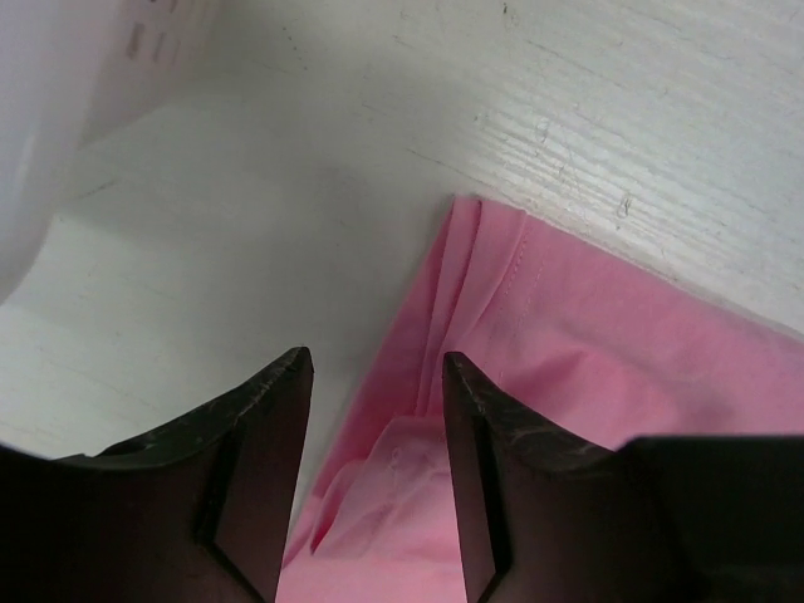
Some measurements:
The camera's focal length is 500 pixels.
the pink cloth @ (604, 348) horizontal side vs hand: Right
